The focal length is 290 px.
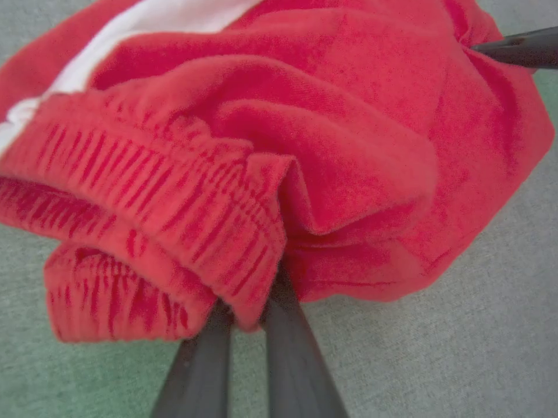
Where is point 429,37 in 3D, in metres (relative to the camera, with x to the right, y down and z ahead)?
(0.073, -0.084, 0.139)

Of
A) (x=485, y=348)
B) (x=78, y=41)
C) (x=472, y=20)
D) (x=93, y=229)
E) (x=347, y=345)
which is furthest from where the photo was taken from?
(x=472, y=20)

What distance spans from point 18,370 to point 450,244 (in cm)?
16.2

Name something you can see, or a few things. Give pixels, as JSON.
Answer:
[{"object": "gathered waistband", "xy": [168, 191]}]

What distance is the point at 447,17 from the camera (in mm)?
159

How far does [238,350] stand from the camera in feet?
0.329

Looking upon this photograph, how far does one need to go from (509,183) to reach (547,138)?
3.3cm

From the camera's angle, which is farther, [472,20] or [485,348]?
[472,20]

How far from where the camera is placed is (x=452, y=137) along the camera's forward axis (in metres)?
0.140

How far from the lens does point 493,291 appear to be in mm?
143

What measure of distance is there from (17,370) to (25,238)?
40 mm

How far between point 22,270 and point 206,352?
71 mm

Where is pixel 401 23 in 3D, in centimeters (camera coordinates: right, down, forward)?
(5.8, -8.8, 13.4)

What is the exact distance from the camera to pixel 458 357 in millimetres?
132

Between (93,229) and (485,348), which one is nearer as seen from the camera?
(93,229)

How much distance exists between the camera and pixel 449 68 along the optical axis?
0.144 m

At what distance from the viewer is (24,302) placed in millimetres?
83

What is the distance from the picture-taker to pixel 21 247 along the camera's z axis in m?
0.086
